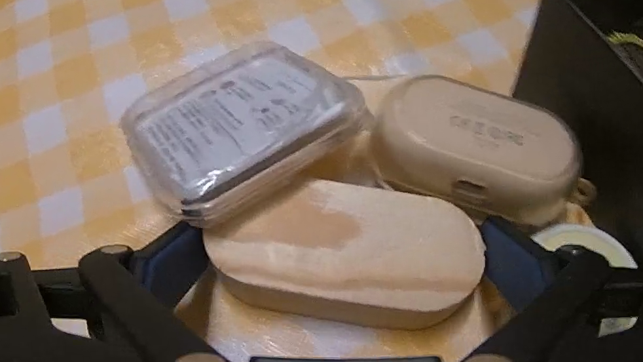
Q1. What distance separates the beige oval case at (332, 294) from the camera? Report lengths in centimetres. Round it.
A1. ~13 centimeters

Q2. I'm curious how wide the beige rounded case at (470, 150) is. Report lengths in centimetres. Round it.
A2. ~4 centimeters

Q3. Hey, how wide's the beige oval case at (332, 294)? Report lengths in centimetres. Round it.
A3. ~4 centimeters

